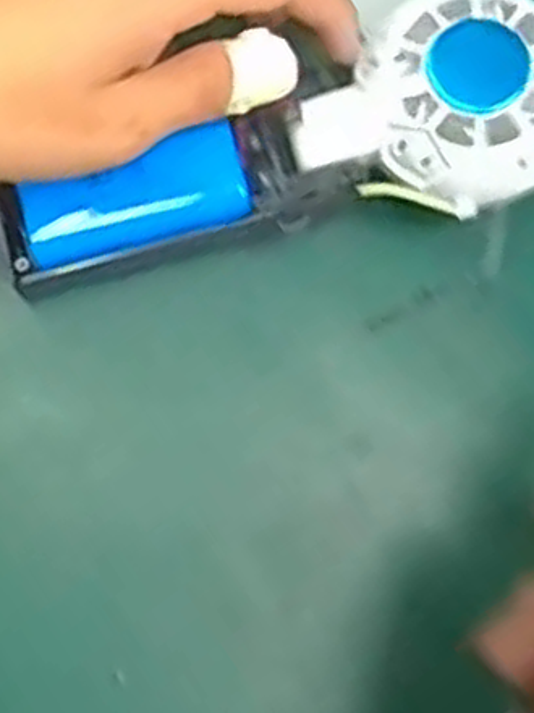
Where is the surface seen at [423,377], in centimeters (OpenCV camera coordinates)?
(4.7, 0.5, 35.9)

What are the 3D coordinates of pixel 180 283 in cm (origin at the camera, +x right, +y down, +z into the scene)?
(-2.7, -2.3, 35.4)

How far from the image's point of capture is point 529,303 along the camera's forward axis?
36.7 centimetres

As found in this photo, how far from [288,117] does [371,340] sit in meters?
0.08

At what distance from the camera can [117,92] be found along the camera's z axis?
0.29m

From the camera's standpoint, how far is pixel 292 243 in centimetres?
35.5

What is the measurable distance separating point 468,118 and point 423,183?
24 millimetres

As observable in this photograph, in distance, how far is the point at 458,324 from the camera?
1.189ft

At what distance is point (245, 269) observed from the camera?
13.99 inches

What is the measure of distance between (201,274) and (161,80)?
74mm

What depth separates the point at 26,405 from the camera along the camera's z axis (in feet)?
1.14

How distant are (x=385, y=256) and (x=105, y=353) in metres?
0.09

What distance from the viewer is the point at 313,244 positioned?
0.36 metres

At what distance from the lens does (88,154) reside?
0.30m

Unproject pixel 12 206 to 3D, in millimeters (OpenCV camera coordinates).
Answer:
(-74, -43, 320)

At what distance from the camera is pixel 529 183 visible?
32.6 cm

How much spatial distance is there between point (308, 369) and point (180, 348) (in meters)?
0.04

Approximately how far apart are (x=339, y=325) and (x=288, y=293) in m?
0.02
